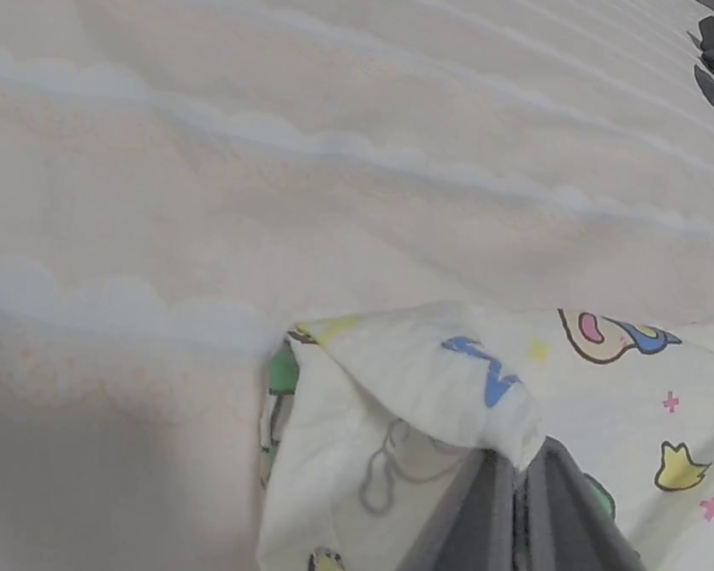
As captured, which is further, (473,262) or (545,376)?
(473,262)

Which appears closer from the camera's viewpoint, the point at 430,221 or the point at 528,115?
the point at 430,221

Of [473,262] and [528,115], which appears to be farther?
[528,115]

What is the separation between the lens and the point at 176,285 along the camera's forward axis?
0.126 m

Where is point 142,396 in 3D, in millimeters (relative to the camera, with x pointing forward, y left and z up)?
(110, 53, -27)

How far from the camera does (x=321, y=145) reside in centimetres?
16.7

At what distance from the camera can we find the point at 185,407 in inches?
4.40

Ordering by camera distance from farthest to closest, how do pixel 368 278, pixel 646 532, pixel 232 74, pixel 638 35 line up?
pixel 638 35 > pixel 232 74 > pixel 368 278 > pixel 646 532

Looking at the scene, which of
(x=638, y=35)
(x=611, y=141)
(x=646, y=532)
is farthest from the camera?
(x=638, y=35)

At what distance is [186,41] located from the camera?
0.567ft

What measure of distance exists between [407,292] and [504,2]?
0.289 metres

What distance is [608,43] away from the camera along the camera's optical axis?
342mm

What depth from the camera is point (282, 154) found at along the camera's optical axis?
160 millimetres

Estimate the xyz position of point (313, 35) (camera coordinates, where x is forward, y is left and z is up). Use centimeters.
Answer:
(19.9, 2.7, 11.7)

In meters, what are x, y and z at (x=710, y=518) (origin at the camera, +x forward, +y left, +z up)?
(0.092, -0.091, -0.072)

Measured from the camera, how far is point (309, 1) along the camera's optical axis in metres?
0.212

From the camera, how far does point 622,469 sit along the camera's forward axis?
105 mm

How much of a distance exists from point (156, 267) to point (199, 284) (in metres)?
0.013

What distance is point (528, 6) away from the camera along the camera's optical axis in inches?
12.33

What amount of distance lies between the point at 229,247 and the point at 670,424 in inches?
5.68

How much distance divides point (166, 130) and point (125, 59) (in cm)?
4.1

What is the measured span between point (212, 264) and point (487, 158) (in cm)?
12.7

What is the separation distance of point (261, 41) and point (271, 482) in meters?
0.172
